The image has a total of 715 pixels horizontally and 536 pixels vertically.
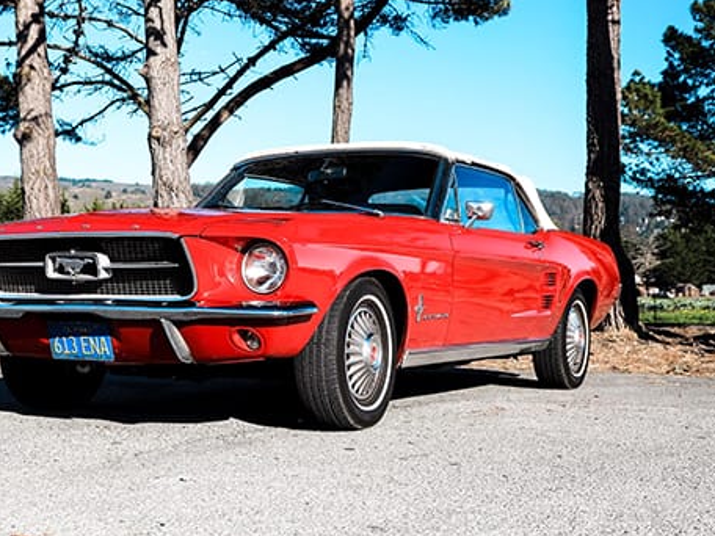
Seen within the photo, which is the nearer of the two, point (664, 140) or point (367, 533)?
point (367, 533)

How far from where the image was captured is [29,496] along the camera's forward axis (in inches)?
160

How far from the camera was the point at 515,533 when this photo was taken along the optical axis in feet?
12.2

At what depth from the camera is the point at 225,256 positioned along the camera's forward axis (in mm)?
5270

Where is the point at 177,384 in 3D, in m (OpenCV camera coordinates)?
(-1.31, 0.85, 8.08)

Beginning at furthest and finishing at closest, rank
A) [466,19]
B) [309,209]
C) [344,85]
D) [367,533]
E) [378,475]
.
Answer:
[466,19]
[344,85]
[309,209]
[378,475]
[367,533]

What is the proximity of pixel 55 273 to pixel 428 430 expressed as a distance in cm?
210

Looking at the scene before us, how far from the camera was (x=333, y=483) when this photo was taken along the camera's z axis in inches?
175

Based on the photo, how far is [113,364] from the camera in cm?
554

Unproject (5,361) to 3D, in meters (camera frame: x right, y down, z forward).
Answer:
(-2.06, 0.55, 6.41)

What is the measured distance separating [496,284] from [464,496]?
2.92 metres

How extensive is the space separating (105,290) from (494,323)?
264cm

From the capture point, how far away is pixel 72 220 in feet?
19.1

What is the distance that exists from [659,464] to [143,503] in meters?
2.37

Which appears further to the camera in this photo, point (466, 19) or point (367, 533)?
point (466, 19)

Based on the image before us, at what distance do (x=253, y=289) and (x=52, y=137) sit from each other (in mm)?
10120

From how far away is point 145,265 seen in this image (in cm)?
542

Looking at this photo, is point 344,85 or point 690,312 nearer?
point 344,85

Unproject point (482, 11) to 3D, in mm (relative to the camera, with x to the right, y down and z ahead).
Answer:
(2533, -5229, 22814)

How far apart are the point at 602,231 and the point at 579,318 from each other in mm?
5848

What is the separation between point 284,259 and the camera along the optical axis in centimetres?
523

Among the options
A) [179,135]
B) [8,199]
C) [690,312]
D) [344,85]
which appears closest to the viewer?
[179,135]

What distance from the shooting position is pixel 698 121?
3554 centimetres
